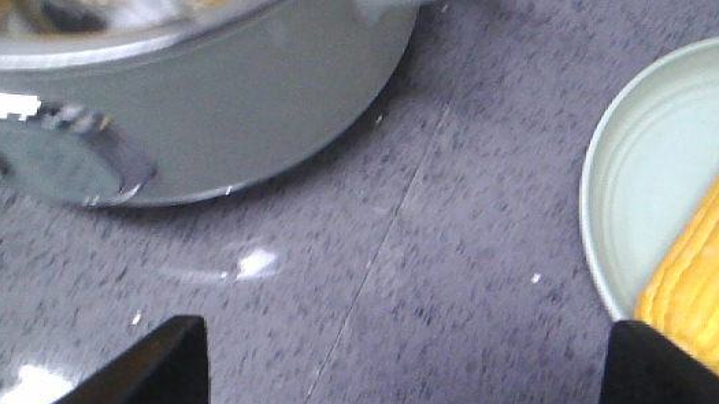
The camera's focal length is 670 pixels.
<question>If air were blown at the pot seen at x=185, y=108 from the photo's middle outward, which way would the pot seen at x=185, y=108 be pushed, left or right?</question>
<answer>left</answer>
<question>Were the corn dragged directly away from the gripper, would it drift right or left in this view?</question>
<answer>right</answer>
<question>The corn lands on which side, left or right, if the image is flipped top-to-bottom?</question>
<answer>right</answer>
